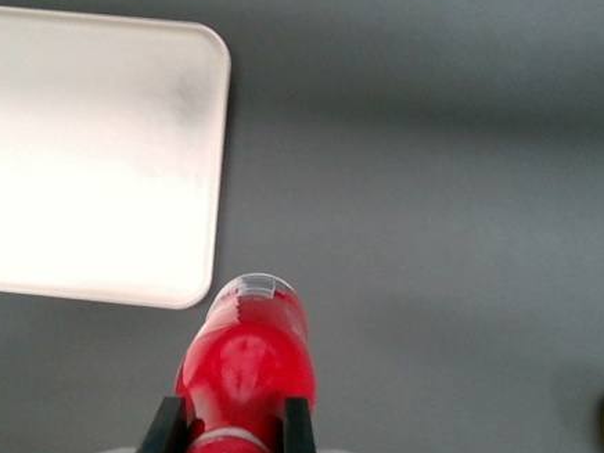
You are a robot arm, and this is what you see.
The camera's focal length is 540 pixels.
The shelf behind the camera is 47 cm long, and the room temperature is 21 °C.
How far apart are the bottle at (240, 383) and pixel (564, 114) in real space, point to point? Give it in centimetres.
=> 49.3
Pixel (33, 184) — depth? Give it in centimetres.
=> 49.6
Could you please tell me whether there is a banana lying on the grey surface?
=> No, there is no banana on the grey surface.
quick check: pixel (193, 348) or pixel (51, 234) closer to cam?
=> pixel (193, 348)
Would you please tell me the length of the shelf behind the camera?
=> The shelf behind the camera is 47 cm long.
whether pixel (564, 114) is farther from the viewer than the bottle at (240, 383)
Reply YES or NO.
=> YES
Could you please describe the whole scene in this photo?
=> A red, bottle-like object is held between the dark jaws of a gripper at the bottom of the view. To the upper left, a pale tray with rounded corners lies on a plain dark grey surface. Most of the rest of the surface is empty, apart from a small dark shape at the right edge.
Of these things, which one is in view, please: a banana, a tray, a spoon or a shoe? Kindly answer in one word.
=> Tray
